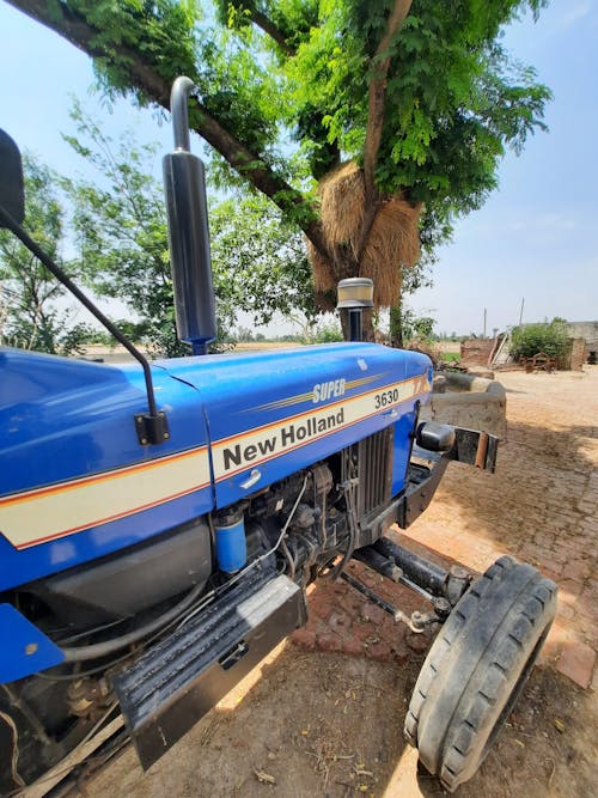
the exhaust pipe near (189, 230) width estimate = 0.1 meters
the exhaust pipe near (189, 230) tip-to-tip length = 0.9 meters
